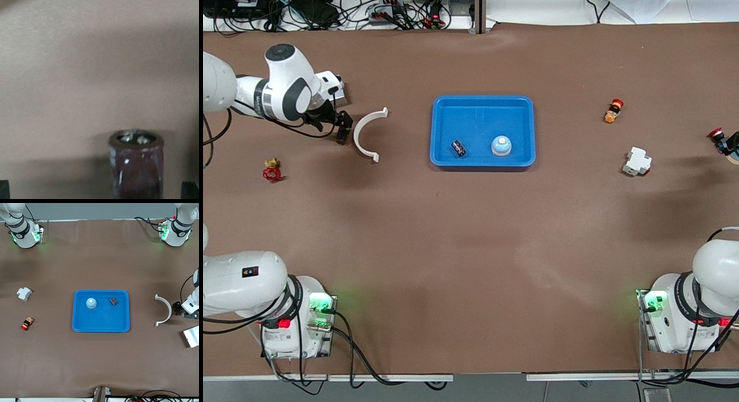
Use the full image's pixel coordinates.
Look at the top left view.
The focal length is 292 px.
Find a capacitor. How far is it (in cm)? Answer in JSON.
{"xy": [136, 193], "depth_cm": 14.9}
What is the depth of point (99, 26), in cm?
16.0
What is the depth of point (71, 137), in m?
0.170
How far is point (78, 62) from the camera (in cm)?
16.3
